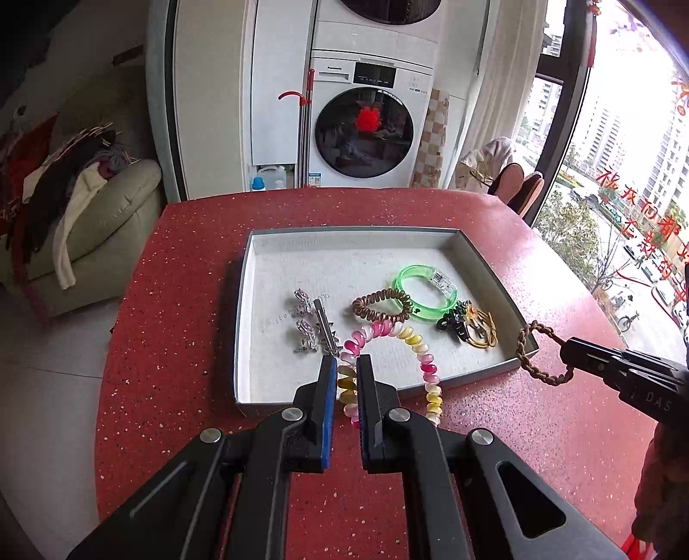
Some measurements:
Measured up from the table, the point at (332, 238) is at 2.2 cm.
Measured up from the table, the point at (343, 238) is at 2.1 cm.
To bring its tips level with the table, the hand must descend 9.8 cm.
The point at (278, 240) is 2.2 cm above the table.
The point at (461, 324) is 1.6 cm above the table.
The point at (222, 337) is 0.0 cm above the table.
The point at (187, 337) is 0.0 cm above the table.
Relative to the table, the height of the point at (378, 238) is 1.9 cm.
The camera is 21.7 cm above the table.
